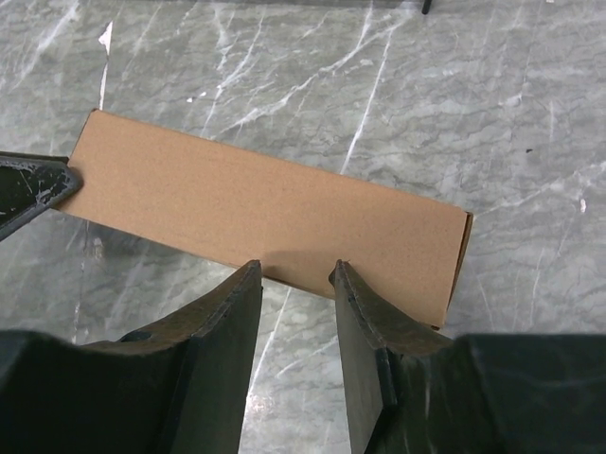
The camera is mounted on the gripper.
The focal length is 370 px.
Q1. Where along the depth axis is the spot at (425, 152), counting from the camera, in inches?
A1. 10.0

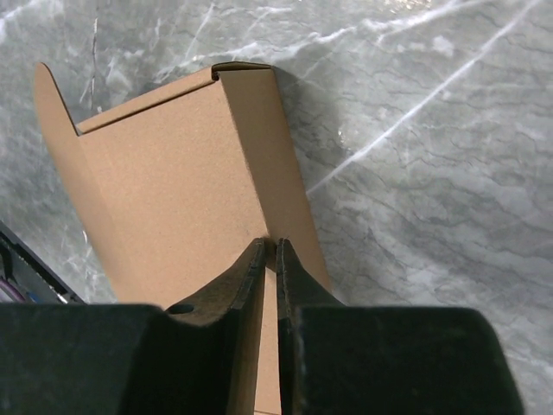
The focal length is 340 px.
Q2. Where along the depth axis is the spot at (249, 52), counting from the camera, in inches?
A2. 6.8

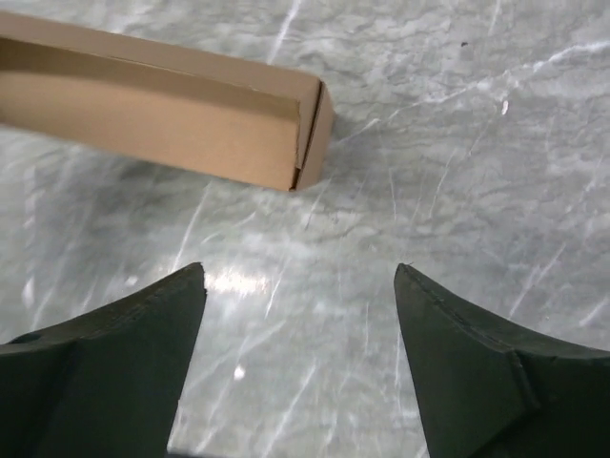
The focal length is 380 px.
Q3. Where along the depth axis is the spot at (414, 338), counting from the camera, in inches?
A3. 4.7

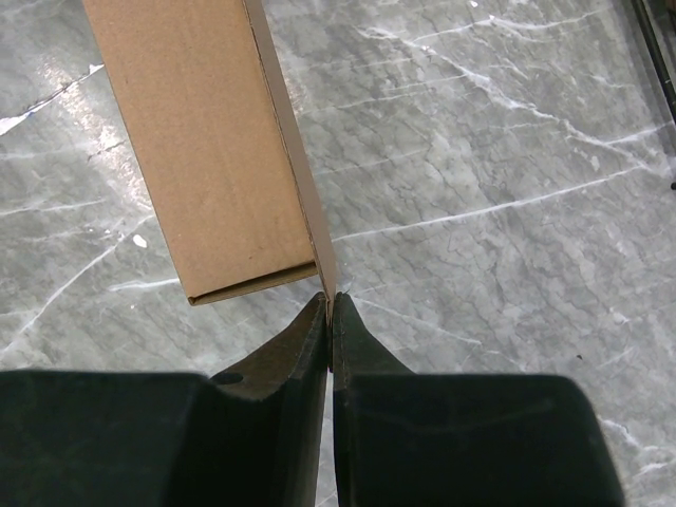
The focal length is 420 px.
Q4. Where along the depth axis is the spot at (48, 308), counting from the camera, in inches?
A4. 9.1

